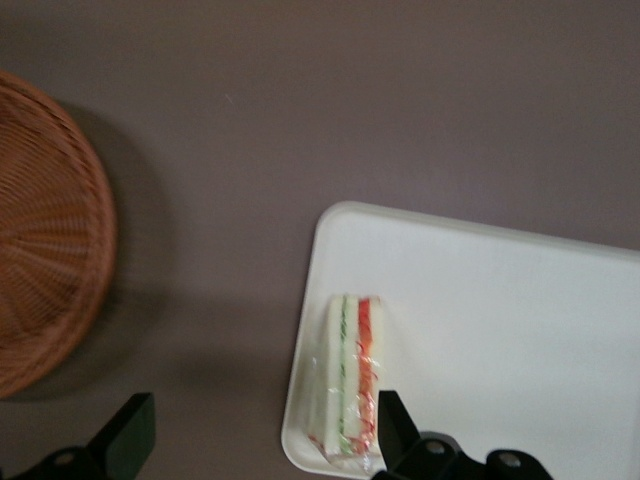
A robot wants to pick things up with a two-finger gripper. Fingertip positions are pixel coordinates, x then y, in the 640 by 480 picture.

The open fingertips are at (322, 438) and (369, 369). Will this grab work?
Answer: No

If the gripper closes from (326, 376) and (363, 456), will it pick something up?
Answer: No

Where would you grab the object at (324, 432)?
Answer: [[304, 401], [386, 407]]

